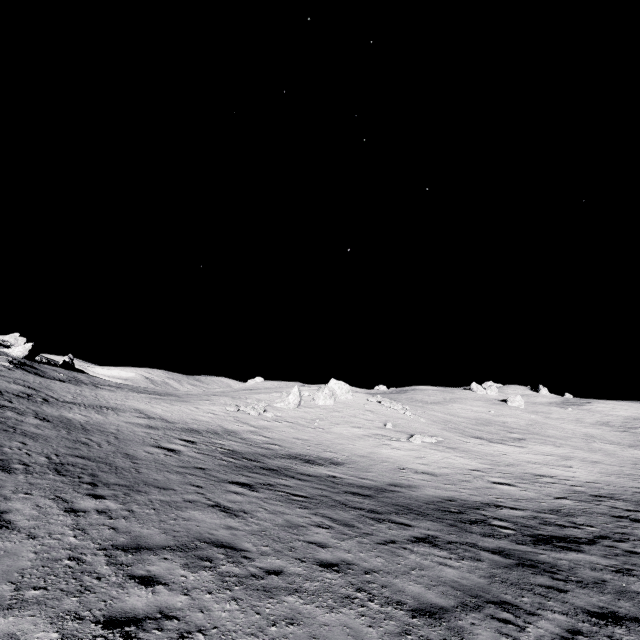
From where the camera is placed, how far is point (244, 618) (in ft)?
16.1

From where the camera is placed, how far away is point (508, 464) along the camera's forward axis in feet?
84.7

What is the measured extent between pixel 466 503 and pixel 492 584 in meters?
8.56

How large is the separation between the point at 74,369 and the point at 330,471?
45.8 metres

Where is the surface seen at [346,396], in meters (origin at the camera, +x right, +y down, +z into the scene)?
(3.34, 9.63, 40.28)

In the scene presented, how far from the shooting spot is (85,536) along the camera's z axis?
6.37 metres

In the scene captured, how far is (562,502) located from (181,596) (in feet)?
65.7

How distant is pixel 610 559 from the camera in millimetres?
10297

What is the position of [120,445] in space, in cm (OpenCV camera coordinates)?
(-887, 558, 1423)

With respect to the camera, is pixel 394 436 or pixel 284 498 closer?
pixel 284 498

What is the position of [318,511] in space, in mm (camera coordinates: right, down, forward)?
(-50, 6326, 10570)

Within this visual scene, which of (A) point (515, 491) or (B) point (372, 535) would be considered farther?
(A) point (515, 491)

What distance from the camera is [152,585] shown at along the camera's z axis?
5.28 m

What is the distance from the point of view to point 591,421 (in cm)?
5778

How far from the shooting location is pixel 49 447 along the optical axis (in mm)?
11602

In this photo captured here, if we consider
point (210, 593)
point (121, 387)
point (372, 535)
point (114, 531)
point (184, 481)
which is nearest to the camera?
point (210, 593)

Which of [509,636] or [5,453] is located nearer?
[509,636]

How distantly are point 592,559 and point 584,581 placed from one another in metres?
2.33

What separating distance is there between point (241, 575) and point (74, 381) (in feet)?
117

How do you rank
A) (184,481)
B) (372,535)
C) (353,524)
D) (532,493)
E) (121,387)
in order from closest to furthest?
(372,535), (353,524), (184,481), (532,493), (121,387)

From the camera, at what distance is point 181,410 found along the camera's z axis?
89.9ft

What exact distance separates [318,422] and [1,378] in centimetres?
2535

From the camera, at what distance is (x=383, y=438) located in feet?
94.1
